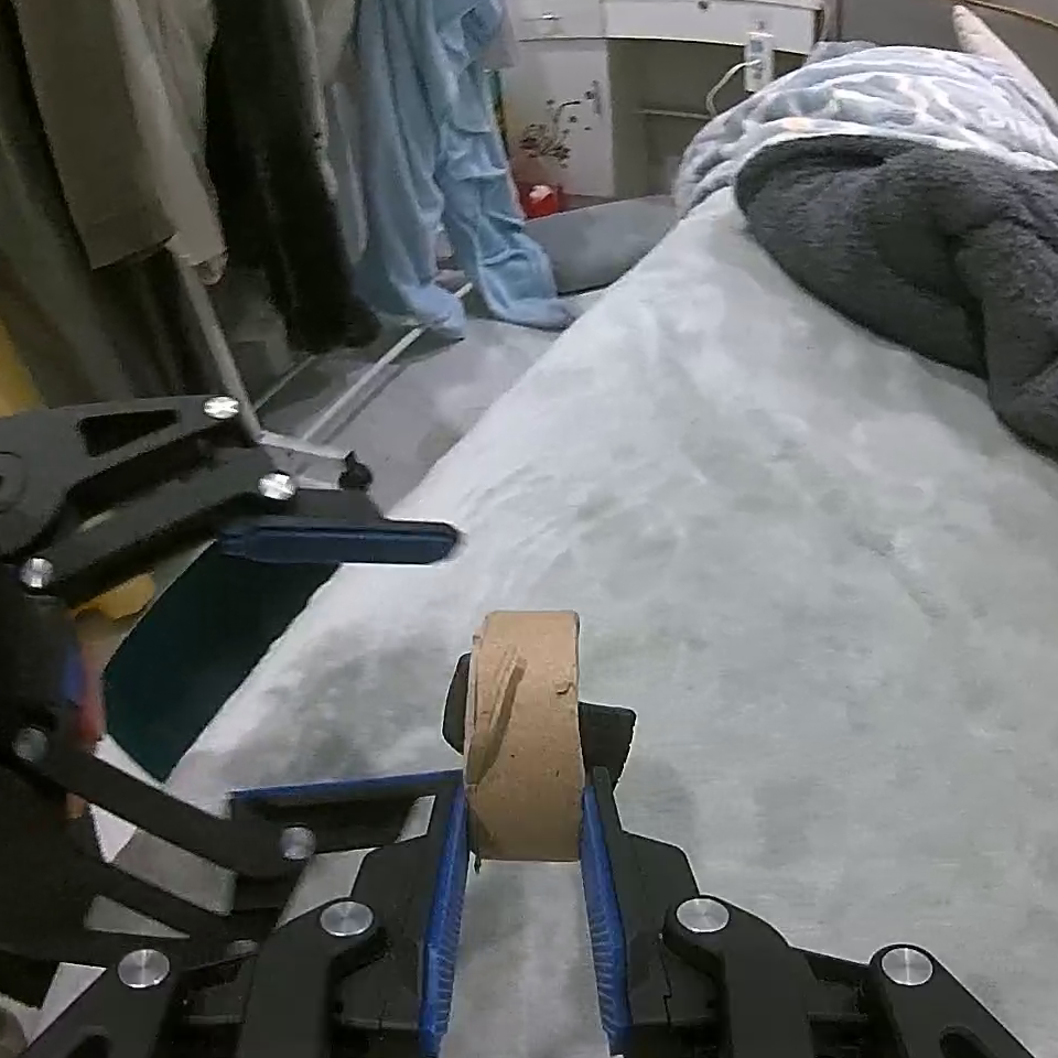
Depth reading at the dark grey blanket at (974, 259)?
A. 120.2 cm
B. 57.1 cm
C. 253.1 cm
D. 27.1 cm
D
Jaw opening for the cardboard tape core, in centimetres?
1.9 cm.
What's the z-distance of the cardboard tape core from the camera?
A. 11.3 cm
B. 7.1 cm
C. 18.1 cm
A
